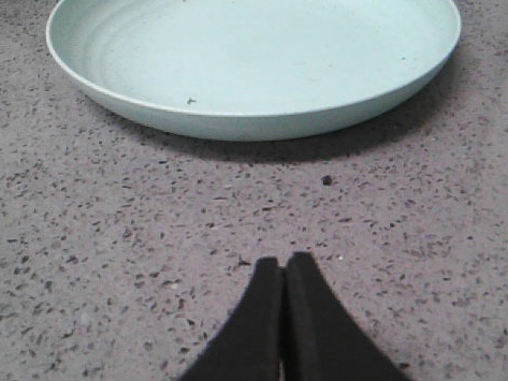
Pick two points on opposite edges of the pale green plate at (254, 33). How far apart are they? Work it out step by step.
True size ≈ 18.2 cm
Edge pixels: (46, 42), (458, 42)
Apparent size = 458 - 46 = 412 px
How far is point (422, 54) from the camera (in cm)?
26.7
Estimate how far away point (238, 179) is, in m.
0.204
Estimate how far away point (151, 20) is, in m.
0.306
